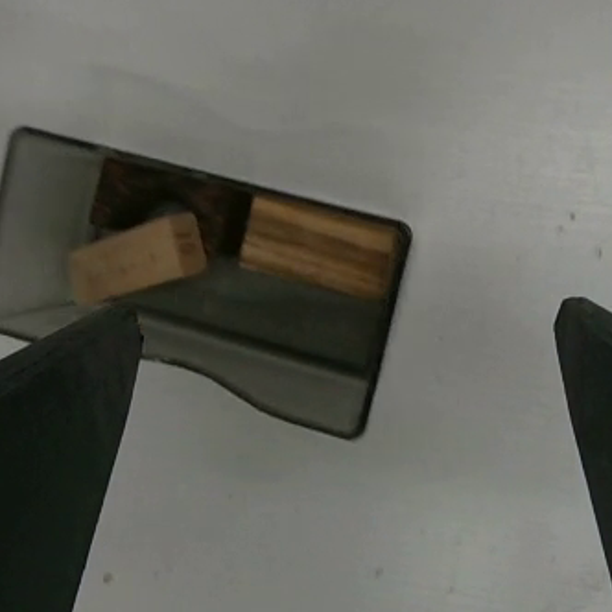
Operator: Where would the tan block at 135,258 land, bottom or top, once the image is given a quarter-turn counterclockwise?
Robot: bottom
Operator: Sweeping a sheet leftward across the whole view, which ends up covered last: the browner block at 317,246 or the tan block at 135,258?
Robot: the tan block
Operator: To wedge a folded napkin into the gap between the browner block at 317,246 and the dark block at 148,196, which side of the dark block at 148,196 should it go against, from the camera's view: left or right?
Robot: right
